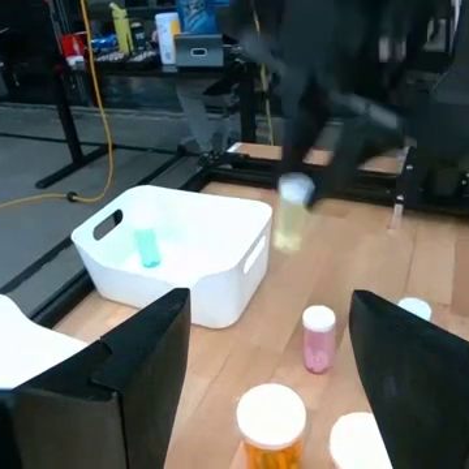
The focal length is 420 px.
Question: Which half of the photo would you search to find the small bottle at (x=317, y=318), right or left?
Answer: right

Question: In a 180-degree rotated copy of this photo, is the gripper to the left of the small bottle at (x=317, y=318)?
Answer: no

